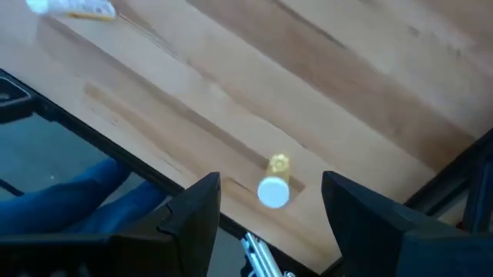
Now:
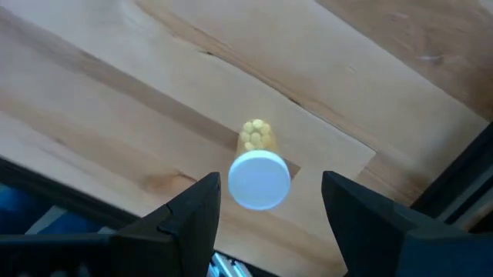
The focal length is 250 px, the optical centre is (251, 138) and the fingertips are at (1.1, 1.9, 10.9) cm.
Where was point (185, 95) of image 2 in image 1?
[239, 135]
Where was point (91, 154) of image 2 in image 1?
[183, 161]
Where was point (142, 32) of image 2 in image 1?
[219, 99]
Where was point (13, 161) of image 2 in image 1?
[142, 160]
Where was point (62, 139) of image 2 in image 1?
[169, 151]
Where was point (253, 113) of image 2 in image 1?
[278, 149]
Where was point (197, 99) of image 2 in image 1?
[246, 138]
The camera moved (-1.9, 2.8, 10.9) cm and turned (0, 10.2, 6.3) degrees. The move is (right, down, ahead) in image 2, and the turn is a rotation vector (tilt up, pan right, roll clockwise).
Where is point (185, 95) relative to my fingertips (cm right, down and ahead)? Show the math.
In image 1: (239, 135)
Lens distortion: small
Corrected for the turn = (239, 135) rotated by (0, -10.2, -6.3) degrees = (193, 139)
Shift in y = 139 - 95 = 44 px
Pixels from centre = 139 - 138 = 1 px
Depth = (focal length · move down - pixels from centre · move ahead) / shift = (250 · 2.8 - 1 · 10.9) / 44 = (700 - 10.9) / 44 = 689.1 / 44 = 15.7 cm
Right of the camera = (x - centre x) · depth / focal length = (185 - 251) · 15.7 / 250 = -4.1 cm
Down from the camera = (y - centre y) · depth / focal length = (95 - 138) · 15.7 / 250 = -2.7 cm
Offset = (right, down, depth) - fingertips = (-4.1, -2.7, 15.7) - (1.1, 1.9, 10.9) = (-5.2, -4.6, 4.8) cm
Between the fingers? no
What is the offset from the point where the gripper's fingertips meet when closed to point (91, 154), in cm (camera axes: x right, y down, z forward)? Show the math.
In image 1: (183, 161)
Lens distortion: small
Corrected for the turn = (183, 161) rotated by (0, -10.2, -6.3) degrees = (136, 173)
Shift in x = 136 - 91 = 45 px
Pixels from centre = 136 - 251 = -115 px
Depth = (focal length · move right - pixels from centre · move ahead) / shift = (250 · (-1.9) - (-115) · 10.9) / 45 = (-475 - (-1253.5)) / 45 = 778.5 / 45 = 17.3 cm
Right of the camera ≈ -11.3 cm
Down from the camera ≈ 1.1 cm
Offset = (right, down, depth) - fingertips = (-11.3, 1.1, 17.3) - (1.1, 1.9, 10.9) = (-12.4, -0.8, 6.4) cm
Between the fingers? no
